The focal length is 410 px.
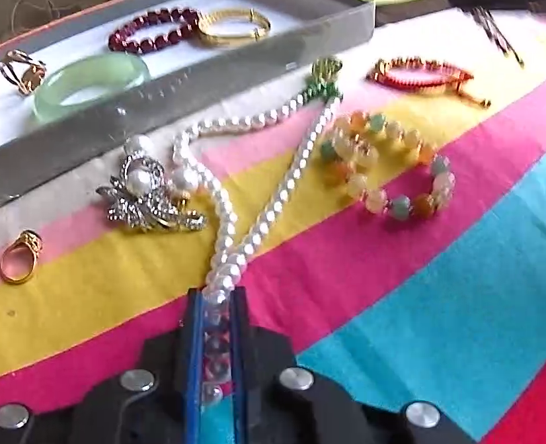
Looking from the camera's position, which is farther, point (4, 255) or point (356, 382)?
point (4, 255)

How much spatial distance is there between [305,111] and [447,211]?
0.326 feet

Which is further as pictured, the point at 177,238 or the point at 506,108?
the point at 506,108

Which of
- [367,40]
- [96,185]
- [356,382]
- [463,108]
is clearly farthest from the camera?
[367,40]

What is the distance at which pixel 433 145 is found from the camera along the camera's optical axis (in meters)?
0.20

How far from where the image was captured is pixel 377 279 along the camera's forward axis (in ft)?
0.50

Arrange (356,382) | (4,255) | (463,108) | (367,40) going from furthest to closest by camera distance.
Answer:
(367,40), (463,108), (4,255), (356,382)

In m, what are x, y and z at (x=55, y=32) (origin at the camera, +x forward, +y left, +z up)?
(0.282, 0.180, 0.161)

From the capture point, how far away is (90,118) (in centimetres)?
18.7

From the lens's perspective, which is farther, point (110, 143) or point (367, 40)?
point (367, 40)

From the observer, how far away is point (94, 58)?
0.792ft

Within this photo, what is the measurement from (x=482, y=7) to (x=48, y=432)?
9.19 inches

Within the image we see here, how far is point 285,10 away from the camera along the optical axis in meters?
0.33

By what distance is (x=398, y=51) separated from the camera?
0.28 metres

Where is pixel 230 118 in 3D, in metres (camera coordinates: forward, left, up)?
(0.224, 0.023, 0.058)

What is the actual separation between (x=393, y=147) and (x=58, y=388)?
0.19 m

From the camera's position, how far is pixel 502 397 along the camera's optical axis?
118 millimetres

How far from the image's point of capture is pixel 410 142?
196 millimetres

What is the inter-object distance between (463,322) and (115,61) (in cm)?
25.0

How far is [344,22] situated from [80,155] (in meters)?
0.19

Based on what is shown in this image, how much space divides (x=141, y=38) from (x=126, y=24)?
0.082 ft

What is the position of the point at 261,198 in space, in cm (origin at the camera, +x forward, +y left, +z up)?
(18.2, 0.5, 1.0)

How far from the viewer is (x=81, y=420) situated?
0.06 m
